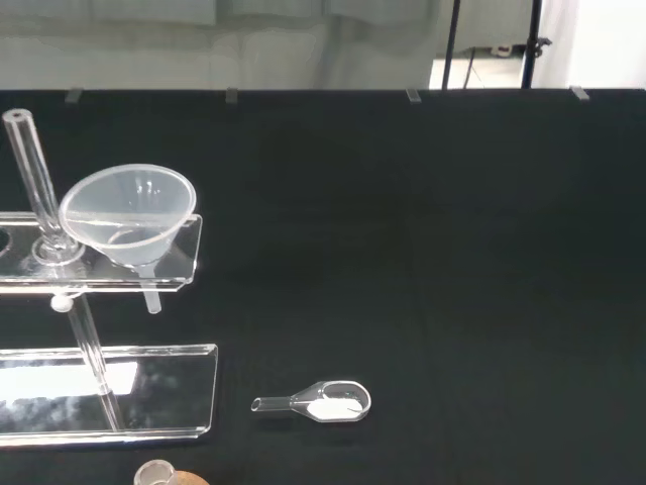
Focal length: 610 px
### Estimate the real-world distance between point (346, 298) and point (45, 94). Use meters. No need to be exact.
It comes to 0.62 m.

### Between point (629, 438) and point (45, 94), which is at greater depth?
Point (45, 94), I'd say.

### What is the distance between the camera and point (258, 259) in meters? No need to be exact.
It's roughly 0.70 m from the lens.

### Which is nearest the camera out of point (599, 410) and point (346, 298)?
Point (599, 410) is nearer the lens.

### Along the viewing direction, how far away is point (468, 101) in meters? No need to be exact.
The depth is 1.01 m.

### How far back from the lens is point (548, 382) in meters? No need to be exact.
Looks like 0.59 m.

